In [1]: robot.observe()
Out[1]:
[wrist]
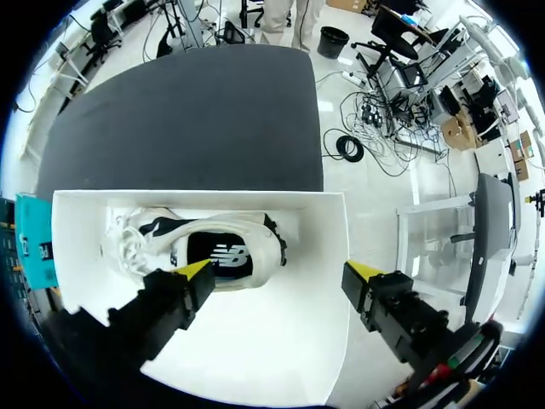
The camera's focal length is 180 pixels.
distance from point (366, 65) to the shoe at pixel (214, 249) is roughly 193.5 cm
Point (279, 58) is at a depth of 30.4 cm.
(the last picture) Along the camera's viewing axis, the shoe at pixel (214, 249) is 20.3 cm out.
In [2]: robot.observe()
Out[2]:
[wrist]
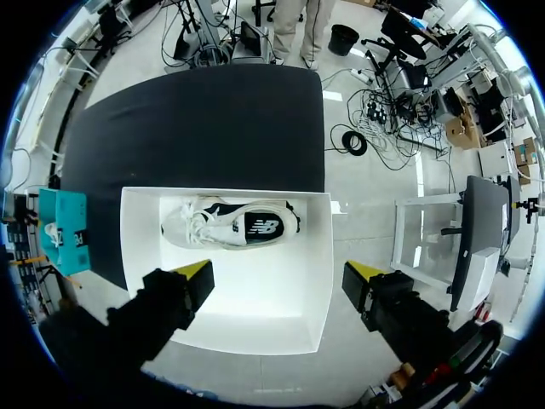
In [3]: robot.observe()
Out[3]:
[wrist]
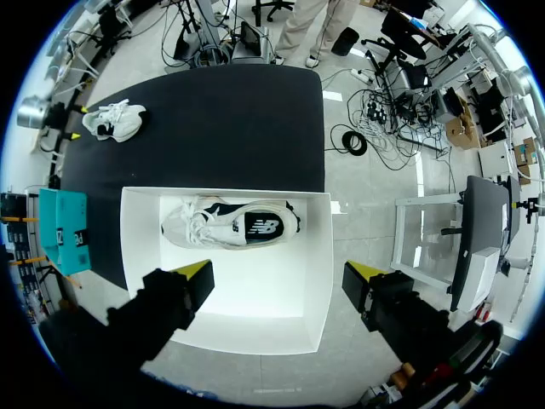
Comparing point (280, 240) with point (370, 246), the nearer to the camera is point (280, 240).
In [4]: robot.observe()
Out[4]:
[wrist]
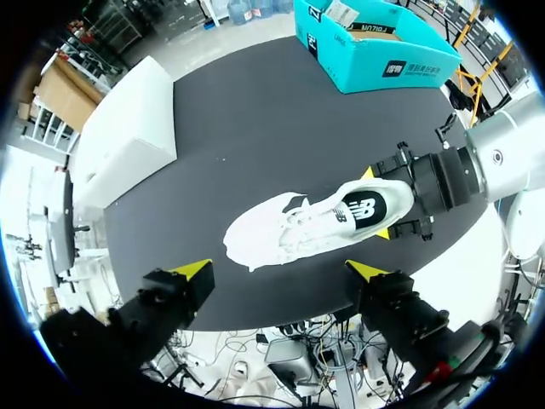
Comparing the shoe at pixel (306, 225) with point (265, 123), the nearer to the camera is the shoe at pixel (306, 225).
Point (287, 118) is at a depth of 33.8 cm.
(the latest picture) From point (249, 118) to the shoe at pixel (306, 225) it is 25.8 cm.
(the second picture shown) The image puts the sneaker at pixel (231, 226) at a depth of 29.5 cm.
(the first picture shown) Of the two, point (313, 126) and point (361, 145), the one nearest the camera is point (313, 126).
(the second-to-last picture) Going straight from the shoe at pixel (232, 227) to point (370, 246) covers 120.8 cm.
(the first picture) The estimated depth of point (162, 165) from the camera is 25.0 cm.
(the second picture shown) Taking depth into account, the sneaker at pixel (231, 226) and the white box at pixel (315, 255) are 16.8 cm apart.
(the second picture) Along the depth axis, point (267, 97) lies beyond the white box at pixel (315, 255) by 8.2 cm.
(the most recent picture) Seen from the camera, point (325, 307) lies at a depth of 28.4 cm.
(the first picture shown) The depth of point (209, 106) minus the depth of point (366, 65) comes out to -94.8 cm.
